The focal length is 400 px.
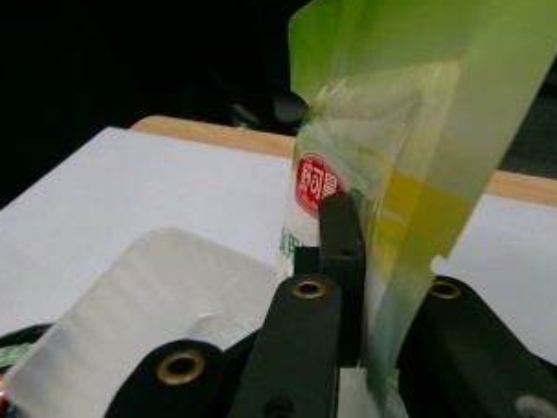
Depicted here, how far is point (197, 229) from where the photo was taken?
1.326 feet

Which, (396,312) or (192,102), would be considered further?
(192,102)

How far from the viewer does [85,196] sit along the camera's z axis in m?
0.492

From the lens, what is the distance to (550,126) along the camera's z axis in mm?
1323

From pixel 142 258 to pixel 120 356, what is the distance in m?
0.068

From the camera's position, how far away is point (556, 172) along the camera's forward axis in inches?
46.26

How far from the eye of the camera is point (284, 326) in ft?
0.212

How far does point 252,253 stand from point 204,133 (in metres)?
0.241

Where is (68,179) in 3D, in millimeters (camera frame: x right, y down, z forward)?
(-261, -37, 527)

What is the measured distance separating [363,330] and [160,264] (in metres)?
0.223

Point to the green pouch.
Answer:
(407, 129)

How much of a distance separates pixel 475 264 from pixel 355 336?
0.255 metres

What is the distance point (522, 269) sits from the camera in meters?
0.283

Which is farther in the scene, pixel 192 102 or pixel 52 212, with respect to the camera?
pixel 192 102

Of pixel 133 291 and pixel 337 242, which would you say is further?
pixel 133 291

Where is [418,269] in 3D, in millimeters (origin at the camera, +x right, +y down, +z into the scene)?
(23, 10, 64)

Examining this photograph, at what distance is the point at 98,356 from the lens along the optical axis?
0.862ft

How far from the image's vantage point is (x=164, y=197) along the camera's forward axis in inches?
17.80
